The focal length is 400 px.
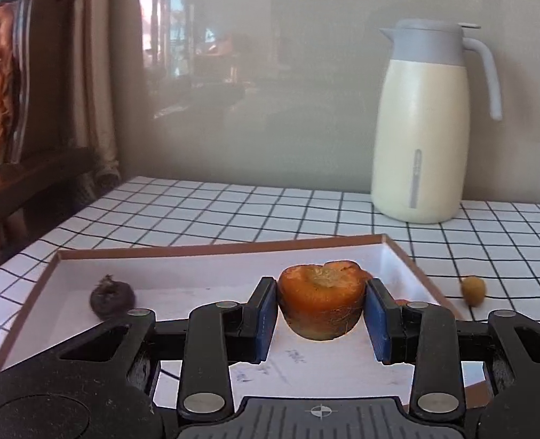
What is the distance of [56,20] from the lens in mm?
577

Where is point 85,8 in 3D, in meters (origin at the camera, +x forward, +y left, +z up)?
(0.613, 0.360, 0.381)

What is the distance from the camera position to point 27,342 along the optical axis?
263 mm

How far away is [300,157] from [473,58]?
33.6cm

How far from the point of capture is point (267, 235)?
507 millimetres

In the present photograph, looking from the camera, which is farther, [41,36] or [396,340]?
[41,36]

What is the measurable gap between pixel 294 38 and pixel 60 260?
1.592 feet

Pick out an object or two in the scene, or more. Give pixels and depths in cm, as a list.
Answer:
- halved orange fruit (320, 299): 13.8 cm
- tray (226, 250): 37.9 cm
- cream jug (422, 126): 47.2 cm
- table (226, 206): 59.4 cm
- small olive-like fruit (472, 289): 33.9 cm
- dark fruit (112, 295): 33.2 cm

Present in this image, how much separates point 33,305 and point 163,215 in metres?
0.29

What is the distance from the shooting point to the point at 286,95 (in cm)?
64.5

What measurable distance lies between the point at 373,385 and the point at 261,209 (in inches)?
13.87

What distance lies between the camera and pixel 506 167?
0.59 m

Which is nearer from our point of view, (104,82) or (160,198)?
(160,198)

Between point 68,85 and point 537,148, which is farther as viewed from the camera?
point 68,85

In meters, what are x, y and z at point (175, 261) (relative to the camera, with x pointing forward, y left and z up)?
(0.376, 0.091, -0.041)

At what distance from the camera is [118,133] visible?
2.457 ft

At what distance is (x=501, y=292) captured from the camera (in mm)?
360

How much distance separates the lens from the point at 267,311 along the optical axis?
0.12 m
